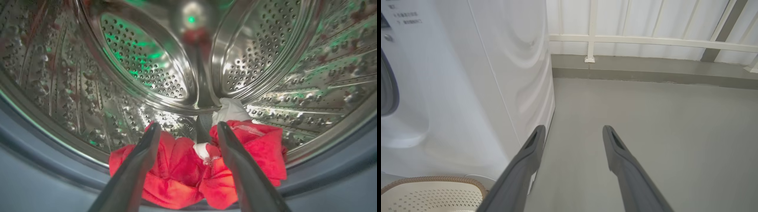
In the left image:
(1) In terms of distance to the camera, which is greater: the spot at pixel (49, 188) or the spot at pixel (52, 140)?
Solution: the spot at pixel (52, 140)
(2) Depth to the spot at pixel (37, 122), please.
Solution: 0.142m
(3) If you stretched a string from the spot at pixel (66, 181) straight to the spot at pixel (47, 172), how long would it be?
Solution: 0.020m
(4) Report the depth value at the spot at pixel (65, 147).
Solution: 0.158m
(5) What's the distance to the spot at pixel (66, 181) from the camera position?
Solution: 0.143m
